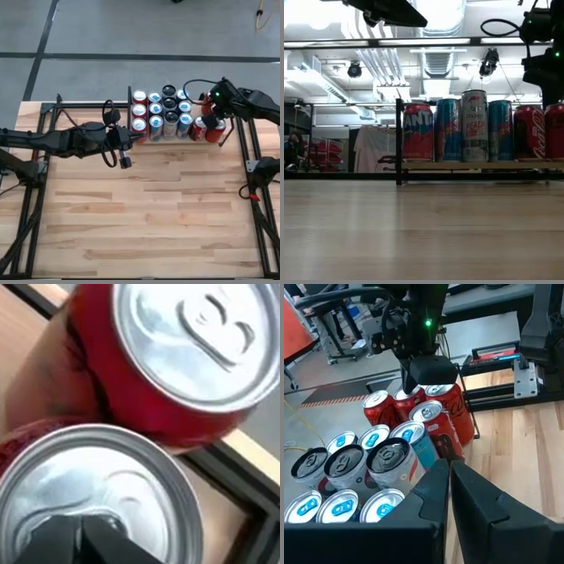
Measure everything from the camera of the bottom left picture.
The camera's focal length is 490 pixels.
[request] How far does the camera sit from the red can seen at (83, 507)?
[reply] around 0.109 meters
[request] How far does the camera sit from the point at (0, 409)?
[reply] around 0.230 meters
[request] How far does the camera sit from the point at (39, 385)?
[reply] around 0.165 meters
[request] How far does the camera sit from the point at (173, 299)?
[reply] around 0.130 meters
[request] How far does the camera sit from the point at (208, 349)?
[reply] around 0.131 meters
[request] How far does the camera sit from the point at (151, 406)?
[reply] around 0.128 meters
